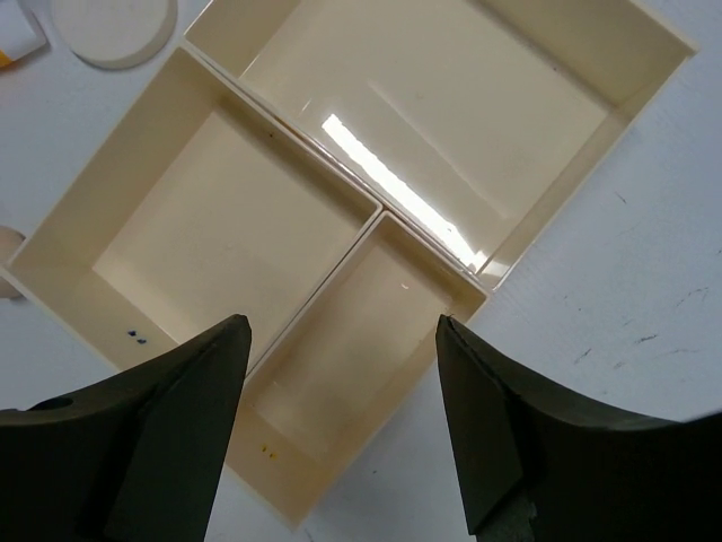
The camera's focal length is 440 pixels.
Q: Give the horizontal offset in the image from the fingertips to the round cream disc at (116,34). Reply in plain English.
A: I'd say 16.9 cm left.
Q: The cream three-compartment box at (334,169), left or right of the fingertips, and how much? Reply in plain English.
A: 0.9 cm left to line up with the cream three-compartment box.
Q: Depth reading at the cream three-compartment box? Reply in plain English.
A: Around 23.8 cm.
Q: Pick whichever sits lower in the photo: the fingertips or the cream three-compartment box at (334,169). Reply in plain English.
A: The fingertips are lower in the photo.
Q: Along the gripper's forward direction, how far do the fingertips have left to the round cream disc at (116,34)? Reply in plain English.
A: About 24.6 cm.
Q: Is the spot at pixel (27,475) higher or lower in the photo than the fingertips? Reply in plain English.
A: The spot at pixel (27,475) is lower in the photo.
